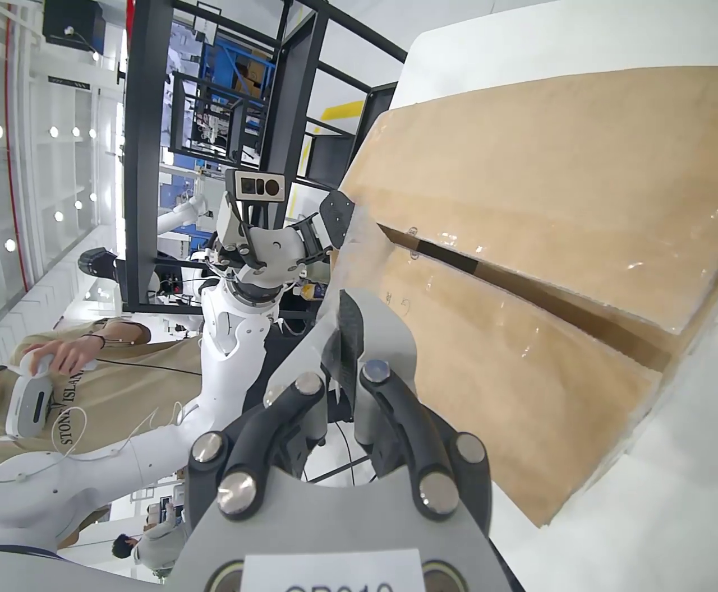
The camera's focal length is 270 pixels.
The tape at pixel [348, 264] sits 28.1 cm from the camera.
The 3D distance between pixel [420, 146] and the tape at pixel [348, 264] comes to 12.8 cm.
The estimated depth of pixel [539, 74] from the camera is 30.3 cm.
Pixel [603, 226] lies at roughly 11.4 cm from the camera.
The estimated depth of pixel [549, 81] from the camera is 15.0 cm.
